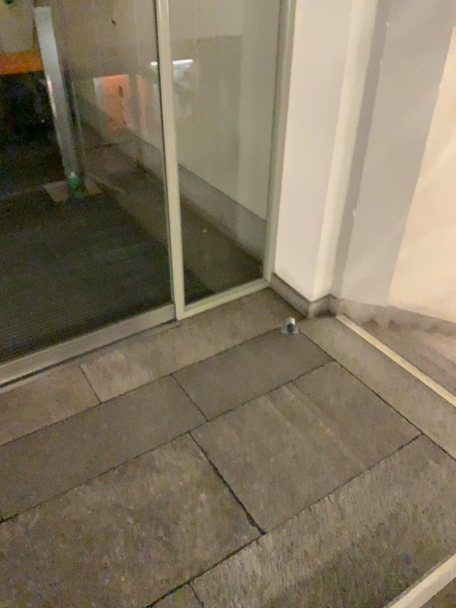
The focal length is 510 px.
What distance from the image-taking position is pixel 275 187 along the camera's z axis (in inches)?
107

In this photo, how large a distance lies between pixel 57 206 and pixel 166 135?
1991 mm

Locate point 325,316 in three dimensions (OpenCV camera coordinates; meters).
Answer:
(0.56, 0.10, 2.87)

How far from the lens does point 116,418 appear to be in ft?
7.38

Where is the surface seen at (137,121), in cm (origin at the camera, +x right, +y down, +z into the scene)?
(-79, -157, 450)

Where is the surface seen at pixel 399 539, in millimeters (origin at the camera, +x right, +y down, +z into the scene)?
(617, 867, 1813)

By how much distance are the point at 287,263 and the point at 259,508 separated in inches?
55.2

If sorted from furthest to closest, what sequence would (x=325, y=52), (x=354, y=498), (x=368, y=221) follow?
1. (x=368, y=221)
2. (x=325, y=52)
3. (x=354, y=498)

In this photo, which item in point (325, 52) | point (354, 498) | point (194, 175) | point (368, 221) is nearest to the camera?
point (354, 498)

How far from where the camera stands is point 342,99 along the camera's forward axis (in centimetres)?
228

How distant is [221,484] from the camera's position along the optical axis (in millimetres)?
1989

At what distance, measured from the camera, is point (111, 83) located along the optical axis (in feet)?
15.1

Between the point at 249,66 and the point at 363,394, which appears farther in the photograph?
the point at 249,66

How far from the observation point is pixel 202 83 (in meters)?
3.41

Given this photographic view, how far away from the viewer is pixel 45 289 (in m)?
3.05

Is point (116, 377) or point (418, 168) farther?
point (418, 168)

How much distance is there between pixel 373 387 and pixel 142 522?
123 centimetres

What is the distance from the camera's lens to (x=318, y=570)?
173cm

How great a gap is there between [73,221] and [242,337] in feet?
5.93

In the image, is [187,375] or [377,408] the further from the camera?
[187,375]

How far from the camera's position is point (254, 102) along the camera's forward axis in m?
2.95

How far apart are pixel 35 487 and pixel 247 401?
0.95 metres

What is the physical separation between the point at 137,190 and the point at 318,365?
2.43 meters
